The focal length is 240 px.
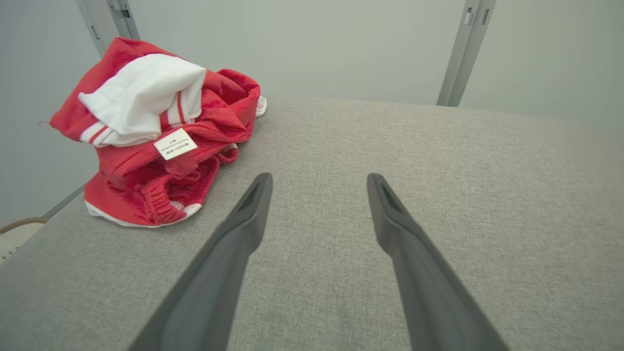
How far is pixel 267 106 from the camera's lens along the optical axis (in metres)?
0.38

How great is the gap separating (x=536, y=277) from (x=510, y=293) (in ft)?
0.09

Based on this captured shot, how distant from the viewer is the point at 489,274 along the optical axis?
167 millimetres

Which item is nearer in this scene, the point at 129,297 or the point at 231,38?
the point at 129,297

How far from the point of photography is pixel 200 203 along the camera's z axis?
0.21 metres

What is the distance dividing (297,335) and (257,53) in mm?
684

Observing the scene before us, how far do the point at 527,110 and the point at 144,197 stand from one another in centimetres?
92.3

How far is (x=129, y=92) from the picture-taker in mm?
183

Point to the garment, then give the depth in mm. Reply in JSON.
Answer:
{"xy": [156, 141], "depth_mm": 195}

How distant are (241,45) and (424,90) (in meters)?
0.53

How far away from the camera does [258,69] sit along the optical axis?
2.281 ft

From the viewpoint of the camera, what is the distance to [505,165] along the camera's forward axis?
25.5 centimetres

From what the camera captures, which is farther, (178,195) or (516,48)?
(516,48)

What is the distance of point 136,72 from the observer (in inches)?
7.46

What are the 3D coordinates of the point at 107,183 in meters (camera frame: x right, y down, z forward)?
(-0.189, 0.014, 0.218)

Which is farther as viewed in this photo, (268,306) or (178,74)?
(178,74)

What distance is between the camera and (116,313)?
15.8 cm

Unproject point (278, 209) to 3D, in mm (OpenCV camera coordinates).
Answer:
(-29, 37, 216)
